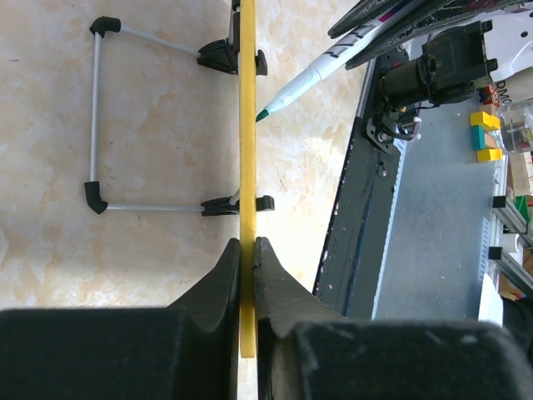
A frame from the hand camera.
### Were the wrist camera rolled upside down about its lens axis, would the yellow strip near (x=246, y=56) show up to the right or left of the marker near (x=347, y=47)?
Right

### If you average the pixel positions of the marker near (x=347, y=47) and the yellow strip near (x=246, y=56), is the result to the right or left of the yellow strip near (x=246, y=56)?
Right

